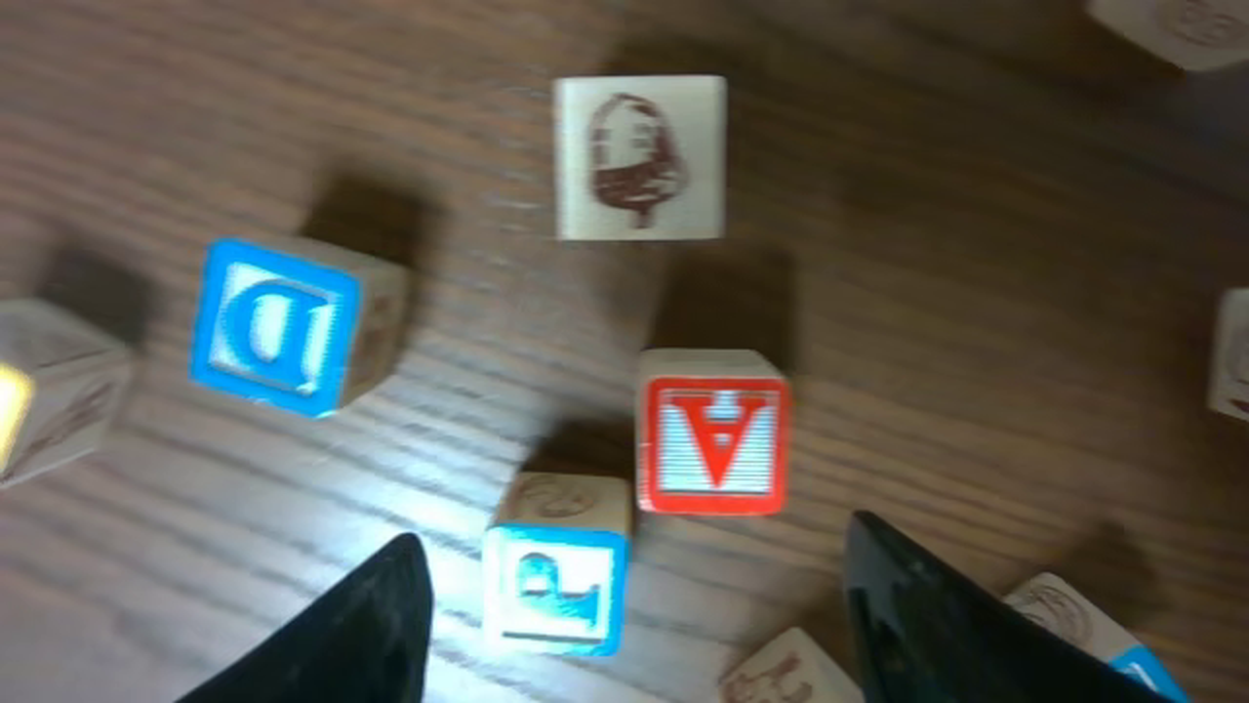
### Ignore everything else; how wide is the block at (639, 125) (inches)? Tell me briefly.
To fit around the block at (639, 125), the fingers should spread 1.2 inches.

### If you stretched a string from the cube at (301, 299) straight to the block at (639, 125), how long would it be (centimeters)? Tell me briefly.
The 3D distance between the cube at (301, 299) and the block at (639, 125) comes to 7.3 centimeters.

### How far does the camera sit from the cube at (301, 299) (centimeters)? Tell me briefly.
The camera is separated from the cube at (301, 299) by 12.4 centimeters.

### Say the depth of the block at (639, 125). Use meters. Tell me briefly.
From where the picture was taken, the block at (639, 125) is about 0.116 meters away.

